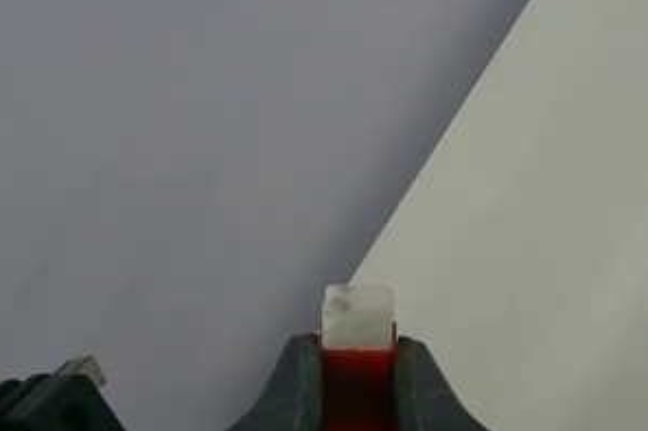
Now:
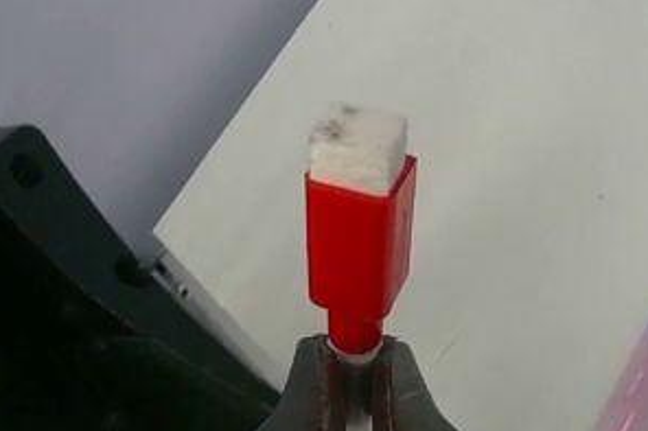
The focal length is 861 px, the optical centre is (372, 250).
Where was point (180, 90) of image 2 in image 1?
[290, 272]
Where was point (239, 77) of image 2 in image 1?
[348, 255]
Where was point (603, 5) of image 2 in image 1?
out of view
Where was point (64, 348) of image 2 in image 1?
moved
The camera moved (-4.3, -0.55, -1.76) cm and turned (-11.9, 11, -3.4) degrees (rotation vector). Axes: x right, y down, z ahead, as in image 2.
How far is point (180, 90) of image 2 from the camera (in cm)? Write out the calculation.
Match in image 1: (290, 272)
Lens distortion: small
Without the rotation = (290, 272) rotated by (11.9, -11, 3.4) degrees = (119, 78)
Disparity in x = 119 - 180 = -61 px
Pixels from centre = 119 - 372 = -253 px
Depth = (focal length * move right - pixels from centre * move ahead) / disparity = (861 * (-4.3) - (-253) * (-1.76)) / (-61) = (-3702.3 - 445.28) / (-61) = -4147.58 / (-61) = 68.0 cm
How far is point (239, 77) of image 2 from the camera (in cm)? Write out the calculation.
Match in image 1: (348, 255)
Lens distortion: small
Without the rotation = (348, 255) rotated by (11.9, -11, 3.4) degrees = (182, 65)
Disparity in x = 182 - 239 = -57 px
Pixels from centre = 182 - 372 = -190 px
Depth = (focal length * move right - pixels from centre * move ahead) / disparity = (861 * (-4.3) - (-190) * (-1.76)) / (-57) = (-3702.3 - 334.4) / (-57) = -4036.7 / (-57) = 70.8 cm
